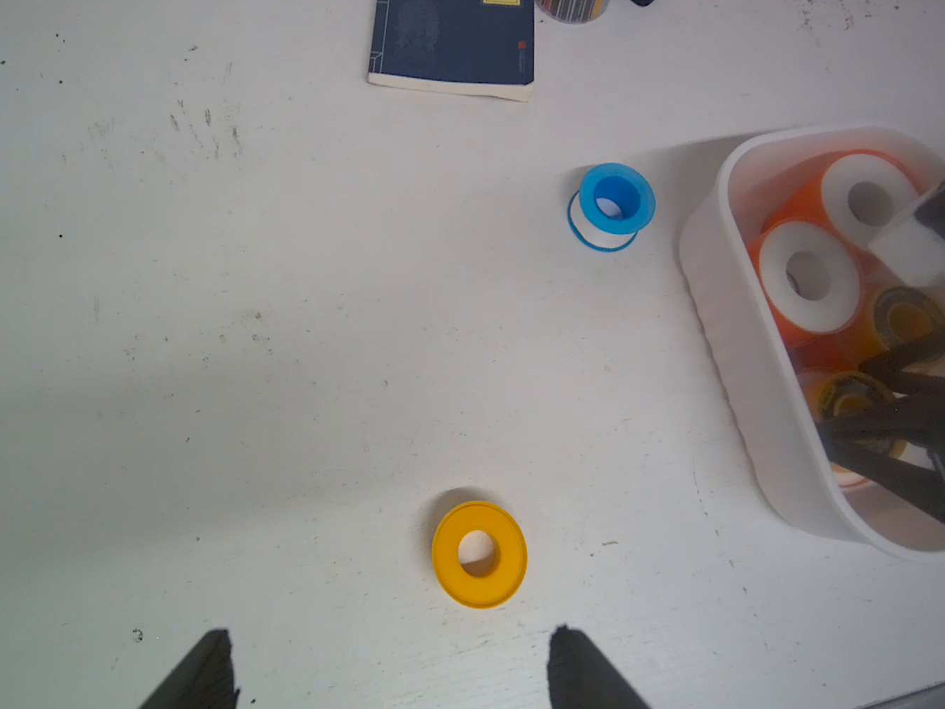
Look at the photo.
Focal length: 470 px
Question: The blue-and-white roll: still ahead of the fingertips after they advance 200 mm in the direction they face? (Y/N)
Answer: Y

Question: Is the blue-and-white roll located at the right of the gripper, in this picture? (Y/N)
Answer: Y

